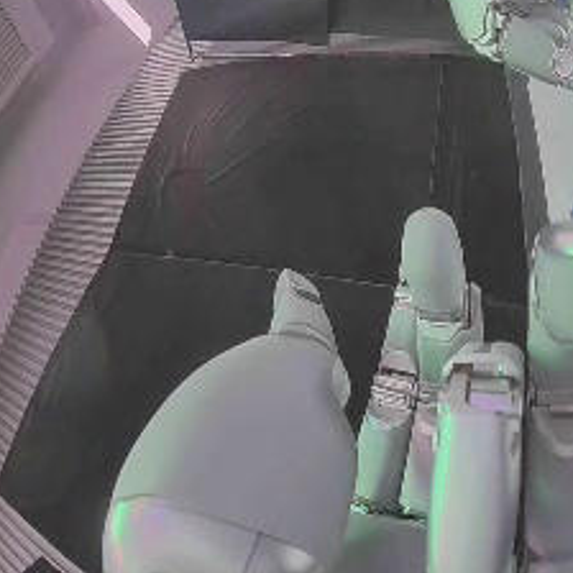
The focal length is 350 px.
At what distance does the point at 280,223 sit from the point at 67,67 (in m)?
2.174

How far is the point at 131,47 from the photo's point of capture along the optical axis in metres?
1.848

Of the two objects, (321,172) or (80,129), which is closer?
(321,172)

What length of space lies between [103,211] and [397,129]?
112.1 centimetres

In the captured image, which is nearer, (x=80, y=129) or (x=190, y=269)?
(x=190, y=269)

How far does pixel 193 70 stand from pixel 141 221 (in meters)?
0.666

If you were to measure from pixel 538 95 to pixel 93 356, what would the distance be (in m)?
1.180

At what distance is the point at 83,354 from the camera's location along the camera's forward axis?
102.4cm

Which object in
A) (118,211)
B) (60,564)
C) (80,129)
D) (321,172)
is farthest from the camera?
(80,129)

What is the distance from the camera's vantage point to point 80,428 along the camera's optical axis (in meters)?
0.884

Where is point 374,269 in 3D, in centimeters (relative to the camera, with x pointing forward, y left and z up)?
(83.1, -21.5, 3.4)

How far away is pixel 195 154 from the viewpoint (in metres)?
1.215

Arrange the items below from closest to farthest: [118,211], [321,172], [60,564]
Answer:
[60,564]
[321,172]
[118,211]

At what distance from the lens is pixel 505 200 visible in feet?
2.551

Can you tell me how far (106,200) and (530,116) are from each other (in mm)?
1431

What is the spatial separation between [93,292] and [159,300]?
0.324 metres

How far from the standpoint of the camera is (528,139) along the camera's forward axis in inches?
12.73

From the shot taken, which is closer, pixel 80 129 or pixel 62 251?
pixel 62 251

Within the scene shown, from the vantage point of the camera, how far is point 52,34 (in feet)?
6.156

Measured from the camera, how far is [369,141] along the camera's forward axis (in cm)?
98.2

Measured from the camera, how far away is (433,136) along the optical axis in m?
0.918

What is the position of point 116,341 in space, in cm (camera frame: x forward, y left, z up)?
(100.4, 52.5, -12.9)

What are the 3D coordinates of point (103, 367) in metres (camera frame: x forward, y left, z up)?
(0.971, 0.556, -0.187)
